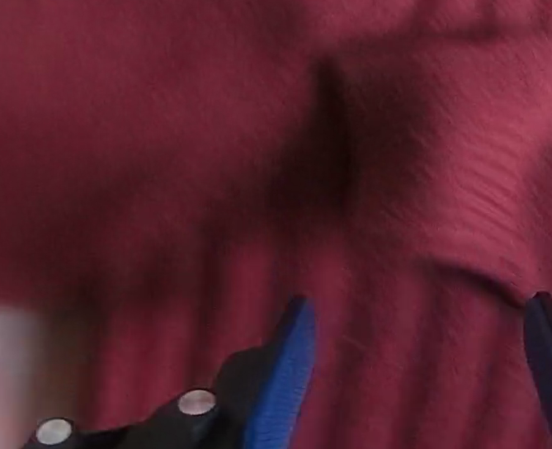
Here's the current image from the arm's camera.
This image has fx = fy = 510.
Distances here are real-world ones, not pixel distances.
The segment joining pixel <194, 437> and pixel <229, 92> has a length of 4.4 in.
The scene depth at pixel <462, 369> is 5.8 in.
Measured from the camera, the closer of pixel <229, 92> and pixel <194, 437> is pixel <194, 437>.
The distance from pixel <511, 200> to pixel <422, 96> is 1.9 in.
From pixel <84, 13> to pixel <148, 321> it is 4.5 in.
Looking through the camera, pixel <84, 13> is about 6.8 in away.
